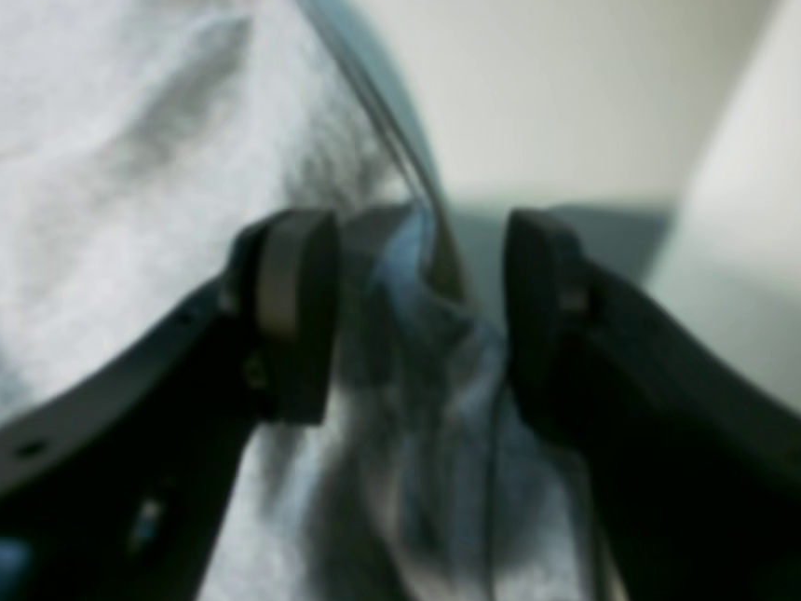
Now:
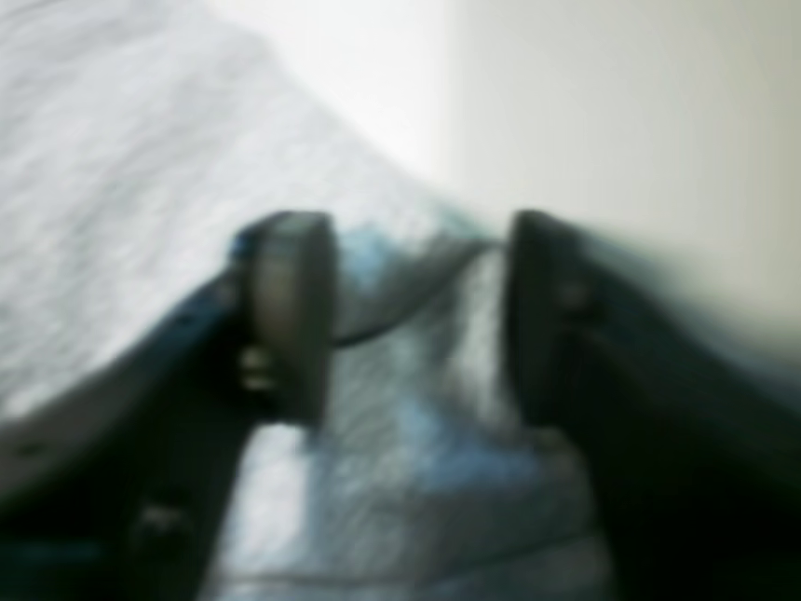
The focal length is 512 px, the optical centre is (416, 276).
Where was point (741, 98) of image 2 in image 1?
[404, 4]
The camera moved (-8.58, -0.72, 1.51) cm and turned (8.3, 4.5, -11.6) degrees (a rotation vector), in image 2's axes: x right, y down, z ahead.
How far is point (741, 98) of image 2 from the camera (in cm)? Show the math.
Same point in image 1: (404, 4)
Lens distortion: small
Corrected for the turn = (404, 4) rotated by (-8.3, -4.5, 11.6) degrees = (410, 91)
Shift in x = 410 − 741 = -331 px
Pixels from centre = 410 − 416 = -6 px
Depth = (focal length × move right − pixels from centre × move ahead) ÷ shift = (512 × (-8.58) − (-6) × 1.51) ÷ (-331) = (-4392.96 − (-9.06)) ÷ (-331) = -4383.9 ÷ (-331) = 13.2 cm
